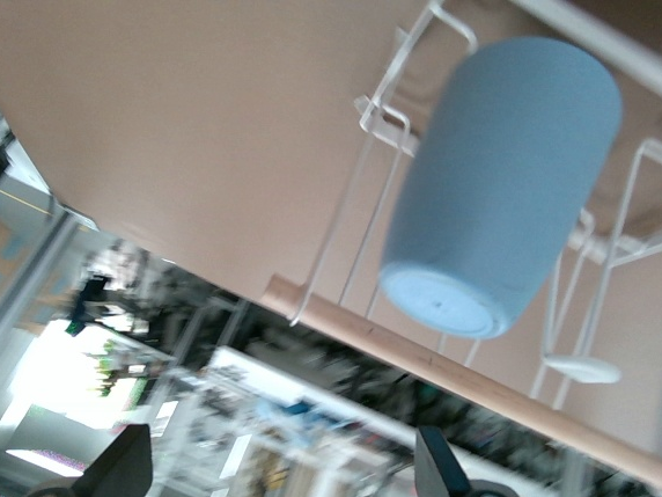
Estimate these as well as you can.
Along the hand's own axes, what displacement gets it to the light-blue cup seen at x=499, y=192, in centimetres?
Right by 7.6 cm, up by 9.4 cm and forward by 0.1 cm.
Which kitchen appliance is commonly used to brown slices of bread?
A toaster.
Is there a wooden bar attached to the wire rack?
Yes, there is.
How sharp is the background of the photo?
It's blurry.
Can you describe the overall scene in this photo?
A tilted view shows a cup upside down on a white wire rack with a wooden bar, set on a plain tan surface. Behind it is a cluttered indoor room with shelves and a bright area to one side. Dark gripper fingers poke in at the bottom edge.
